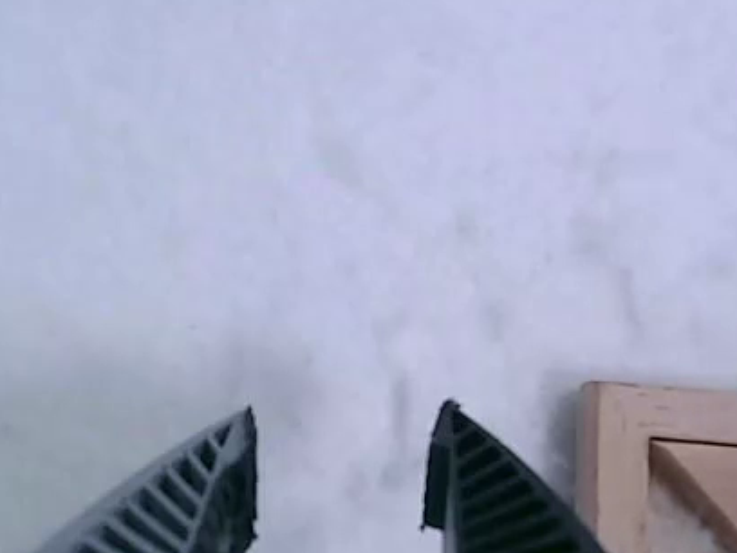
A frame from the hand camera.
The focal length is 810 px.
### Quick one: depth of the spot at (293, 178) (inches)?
6.2 in.

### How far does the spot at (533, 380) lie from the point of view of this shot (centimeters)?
15.8 cm.

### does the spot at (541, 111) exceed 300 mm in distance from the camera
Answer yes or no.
No.

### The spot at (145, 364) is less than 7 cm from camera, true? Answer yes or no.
No.

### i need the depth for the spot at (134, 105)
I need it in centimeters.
15.6 cm.

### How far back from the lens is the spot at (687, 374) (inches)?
6.4 in.

